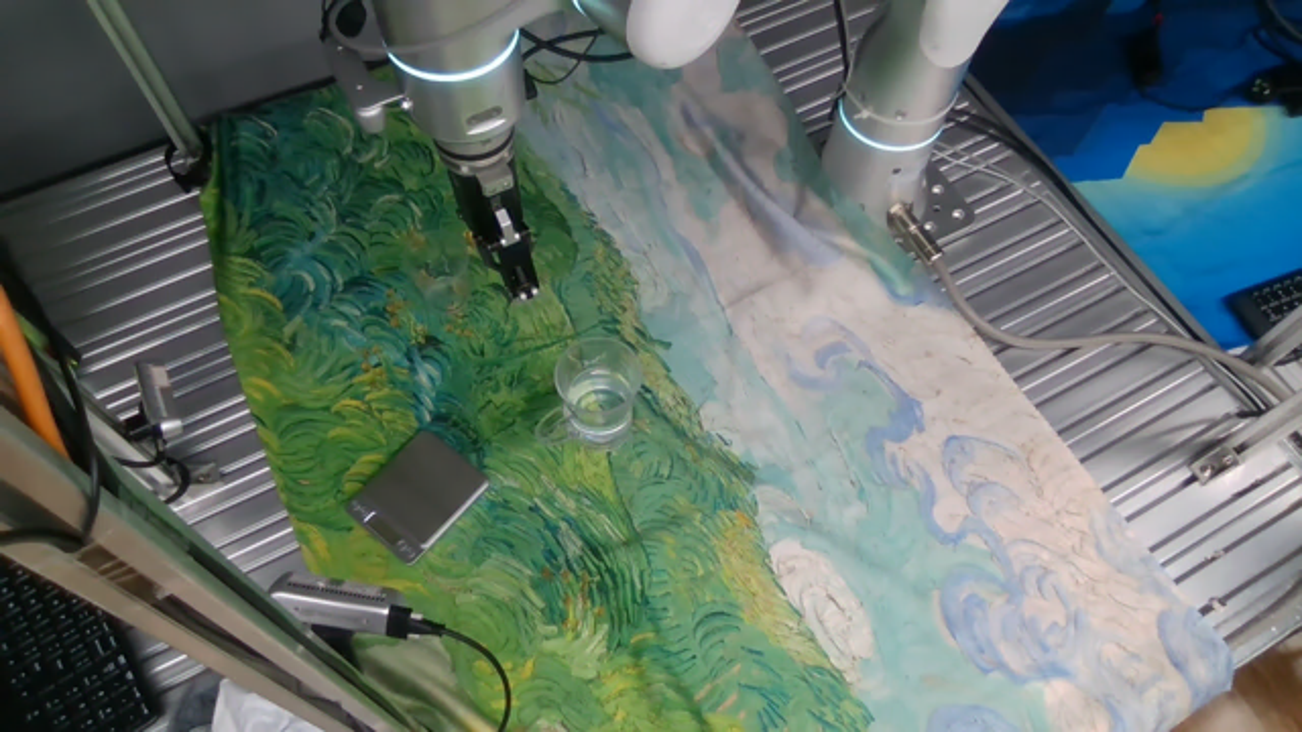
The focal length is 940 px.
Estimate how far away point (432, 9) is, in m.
0.622
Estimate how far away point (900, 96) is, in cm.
101.1
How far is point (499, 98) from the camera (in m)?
0.718
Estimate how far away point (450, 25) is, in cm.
63.7
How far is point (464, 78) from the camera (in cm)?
68.5
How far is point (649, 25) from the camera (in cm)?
61.6
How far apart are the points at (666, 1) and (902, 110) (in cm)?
50.0
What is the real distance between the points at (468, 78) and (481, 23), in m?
0.050
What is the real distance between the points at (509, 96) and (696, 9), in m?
0.177
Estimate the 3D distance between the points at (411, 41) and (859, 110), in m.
0.578
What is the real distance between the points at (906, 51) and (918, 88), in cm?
4.9
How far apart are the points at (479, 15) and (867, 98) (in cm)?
53.7
